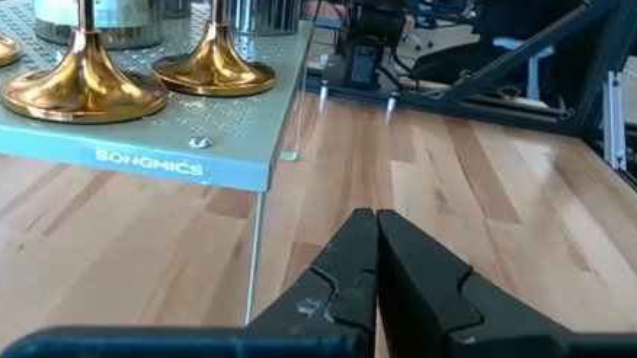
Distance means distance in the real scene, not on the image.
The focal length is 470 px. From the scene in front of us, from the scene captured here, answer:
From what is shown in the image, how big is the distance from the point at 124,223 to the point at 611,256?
44.8 cm

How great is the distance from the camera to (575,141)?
0.74 metres

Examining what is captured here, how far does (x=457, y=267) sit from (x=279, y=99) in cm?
18.6

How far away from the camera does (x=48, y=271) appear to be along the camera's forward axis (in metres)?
0.33

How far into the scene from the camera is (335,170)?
529 millimetres

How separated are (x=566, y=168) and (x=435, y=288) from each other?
25.53 inches

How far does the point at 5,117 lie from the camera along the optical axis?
18.7 cm

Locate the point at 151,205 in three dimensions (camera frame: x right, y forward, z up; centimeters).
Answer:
(-14.5, 41.7, -2.3)

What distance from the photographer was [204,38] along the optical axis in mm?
251

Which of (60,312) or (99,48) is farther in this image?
(60,312)

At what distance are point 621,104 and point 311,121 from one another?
466 millimetres

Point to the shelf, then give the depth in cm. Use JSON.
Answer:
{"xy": [154, 157], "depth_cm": 17.9}

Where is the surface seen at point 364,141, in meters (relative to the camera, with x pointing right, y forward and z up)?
(0.060, 0.614, 0.049)

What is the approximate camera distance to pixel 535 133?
745mm

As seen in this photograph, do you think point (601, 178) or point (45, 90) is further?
point (601, 178)

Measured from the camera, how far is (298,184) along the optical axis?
1.607 feet

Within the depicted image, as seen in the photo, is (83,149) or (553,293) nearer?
(83,149)

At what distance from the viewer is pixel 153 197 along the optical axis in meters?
0.43
